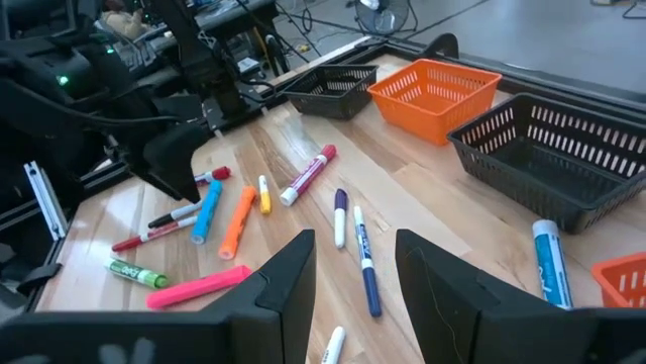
Input: In a 1x2 grid whose cells are indexed by decreasing x, which cell contains the light blue marker at (205, 216), column 0 or column 1?
Output: column 1
Input: Measured horizontally, which side edge of the photo is a longer distance from the light blue marker at (205, 216): right or left?
Output: right
